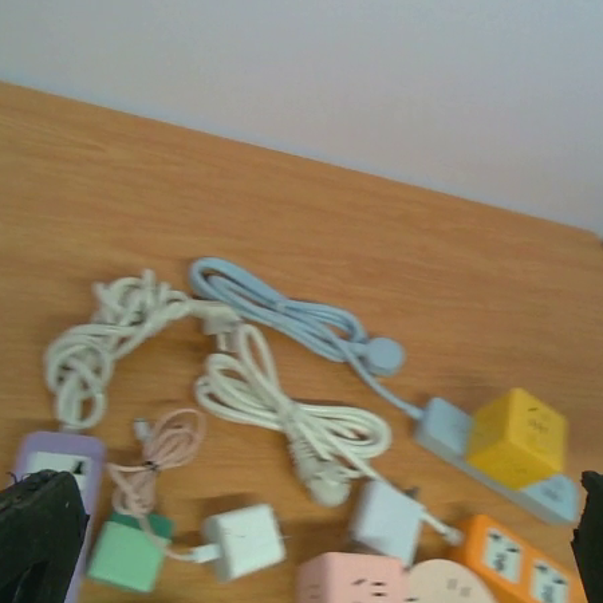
Q1. If the image were displayed upside down on a monitor, which of the pink cube at (351, 595) or the purple power strip would a viewer see further down the screen?
A1. the purple power strip

Q2. Were the purple power strip moved across to the gripper's other side, would it appear right of the gripper in the image?
A2. yes

Q3. Using only one horizontal arrow key, which one, right or left, walks a crosshair from the purple power strip onto the yellow cube at (519, 436)?
A3. right

Q4. Pulling the green charger to centre it in the picture: is the trailing edge its left or right side?
A4. left

Q5. If a detector's box for the yellow cube at (519, 436) landed squarely on the green charger, is the box displaced to the right or left of where it belongs?
A5. left

